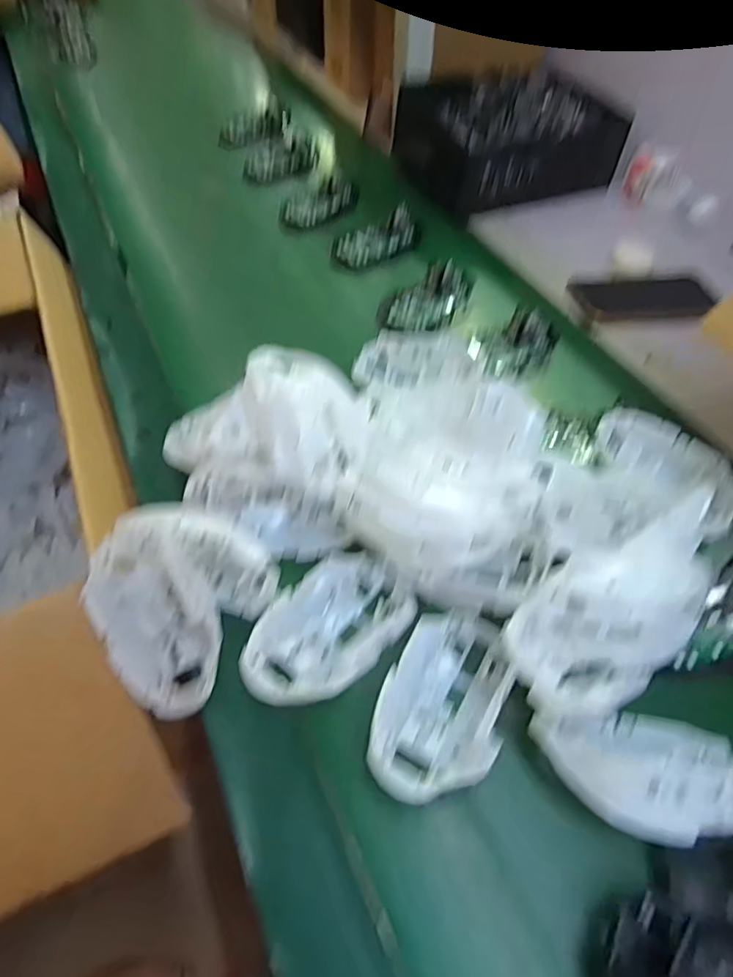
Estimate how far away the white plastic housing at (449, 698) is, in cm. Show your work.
Opposite edges: (427, 614), (427, 804)
Physical size ≈ 11.2 cm
Apparent size = 804 − 614 = 190 px
Focal length ≈ 560 px
Distance = focal length × physical size / apparent size = 560 × 11.2 / 190 = 33.0 cm
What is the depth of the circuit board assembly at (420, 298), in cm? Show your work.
Opposite edges: (381, 330), (461, 269)
Physical size ≈ 10.2 cm
Apparent size = √((461 − 381)² + (330 − 269)²) = 101 px
Distance = focal length × physical size / apparent size = 560 × 10.2 / 101 = 56.6 cm
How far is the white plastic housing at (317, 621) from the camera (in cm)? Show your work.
Opposite edges: (384, 567), (257, 700)
Physical size ≈ 11.6 cm
Apparent size = √((384 − 257)² + (700 − 567)²) = 184 px
Distance = focal length × physical size / apparent size = 560 × 11.6 / 184 = 35.3 cm
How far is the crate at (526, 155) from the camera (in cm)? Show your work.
Opposite edges: (392, 152), (630, 132)
Physical size ≈ 30.9 cm
Apparent size = √((630 − 392)² + (152 − 132)²) = 239 px
Distance = focal length × physical size / apparent size = 560 × 30.9 / 239 = 72.4 cm
